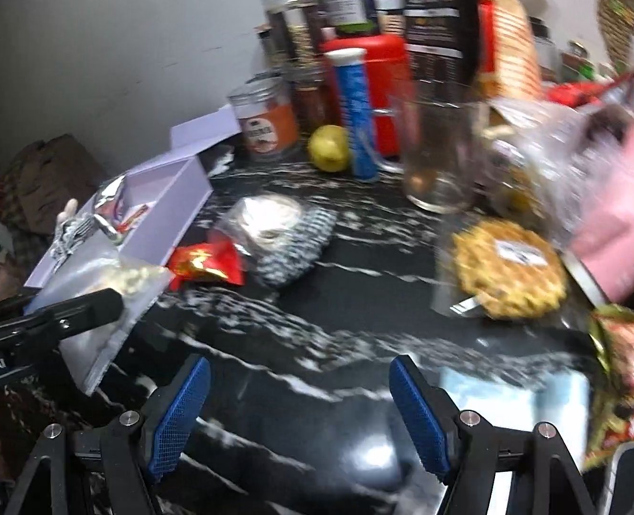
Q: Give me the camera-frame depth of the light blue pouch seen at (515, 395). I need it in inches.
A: About 5.3 in from the camera.
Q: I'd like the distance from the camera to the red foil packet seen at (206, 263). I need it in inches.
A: 9.4 in.
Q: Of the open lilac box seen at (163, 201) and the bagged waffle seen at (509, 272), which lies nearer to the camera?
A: The bagged waffle is closest.
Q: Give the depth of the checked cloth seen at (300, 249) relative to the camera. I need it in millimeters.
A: Around 224 mm.
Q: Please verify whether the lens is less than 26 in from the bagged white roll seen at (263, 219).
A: yes
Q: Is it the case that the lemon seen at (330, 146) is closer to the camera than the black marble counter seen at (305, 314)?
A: no
